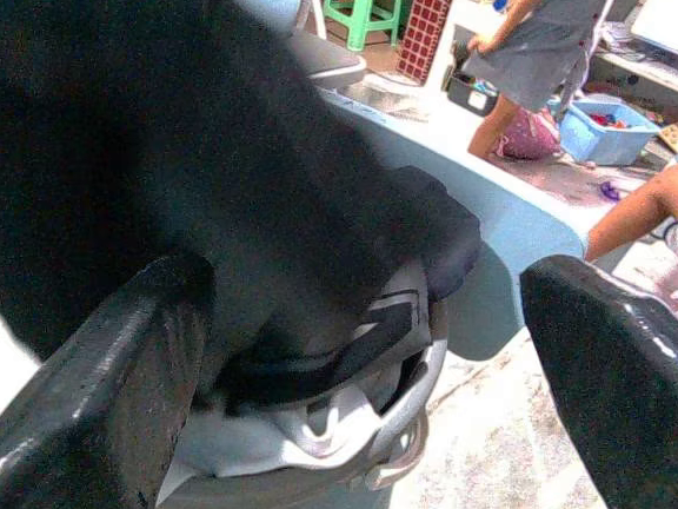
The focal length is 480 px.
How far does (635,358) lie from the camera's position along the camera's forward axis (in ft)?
0.220

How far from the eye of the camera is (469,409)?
3.296ft

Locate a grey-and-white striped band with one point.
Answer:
(346, 346)

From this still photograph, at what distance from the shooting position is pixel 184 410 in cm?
8.8

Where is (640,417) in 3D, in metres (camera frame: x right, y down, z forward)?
(0.042, 0.023, 0.066)

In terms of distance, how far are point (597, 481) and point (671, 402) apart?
0.024 meters

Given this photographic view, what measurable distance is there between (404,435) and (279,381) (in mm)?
113

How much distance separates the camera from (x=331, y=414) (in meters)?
0.273

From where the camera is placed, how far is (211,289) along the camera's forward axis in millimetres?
100

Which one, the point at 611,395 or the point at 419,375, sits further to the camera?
the point at 419,375

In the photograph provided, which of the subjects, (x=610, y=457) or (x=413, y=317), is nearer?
(x=610, y=457)

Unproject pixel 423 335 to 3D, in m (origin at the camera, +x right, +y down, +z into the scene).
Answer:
(0.050, 0.048, 0.284)

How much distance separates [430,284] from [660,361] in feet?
0.899

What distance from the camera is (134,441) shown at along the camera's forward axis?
0.065 metres

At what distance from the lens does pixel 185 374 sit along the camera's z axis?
3.37 inches

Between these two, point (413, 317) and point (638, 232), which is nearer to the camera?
point (413, 317)

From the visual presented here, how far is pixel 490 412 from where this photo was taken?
3.298 ft

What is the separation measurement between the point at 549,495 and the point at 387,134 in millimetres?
803
